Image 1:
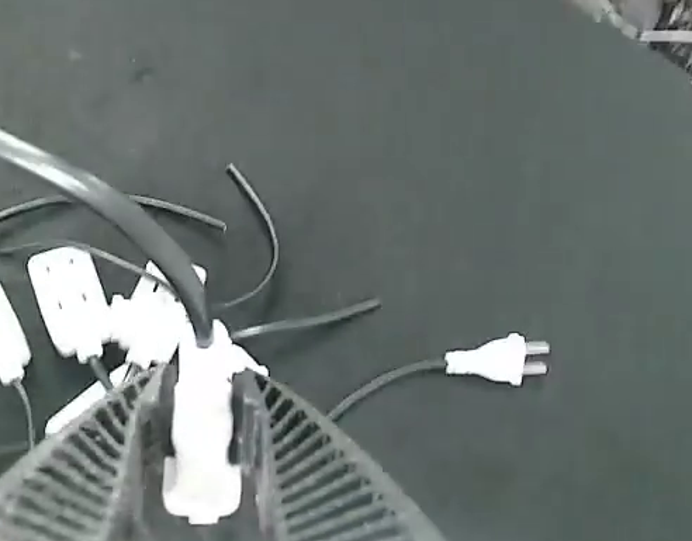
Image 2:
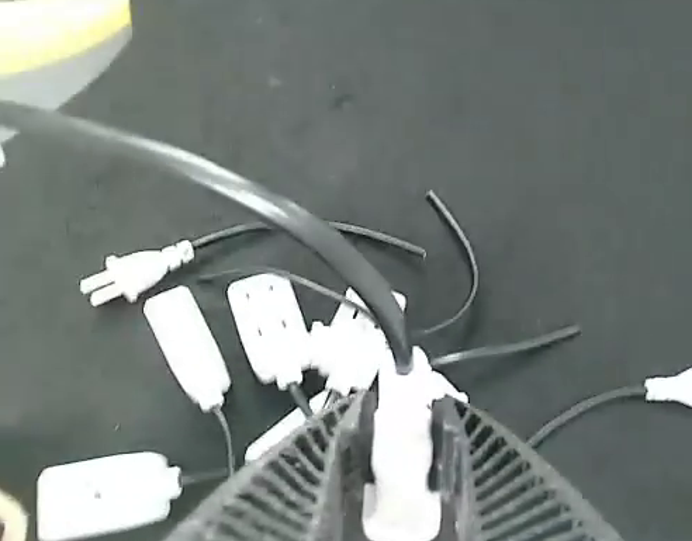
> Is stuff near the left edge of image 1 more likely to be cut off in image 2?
no
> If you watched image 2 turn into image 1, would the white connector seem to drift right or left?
left
